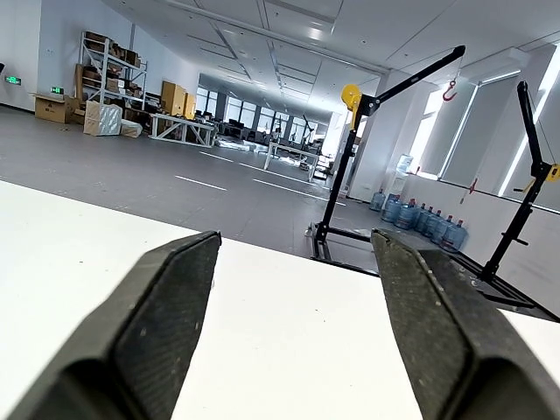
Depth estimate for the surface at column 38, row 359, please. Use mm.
Close to 166 millimetres.
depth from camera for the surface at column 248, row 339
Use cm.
The depth is 23.1 centimetres.
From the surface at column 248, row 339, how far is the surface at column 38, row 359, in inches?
Best guess: 5.5 inches.
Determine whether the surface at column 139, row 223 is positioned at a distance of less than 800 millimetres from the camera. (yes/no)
yes
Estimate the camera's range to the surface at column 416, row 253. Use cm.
Looks like 7.1 centimetres.
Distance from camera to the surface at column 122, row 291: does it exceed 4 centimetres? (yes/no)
yes
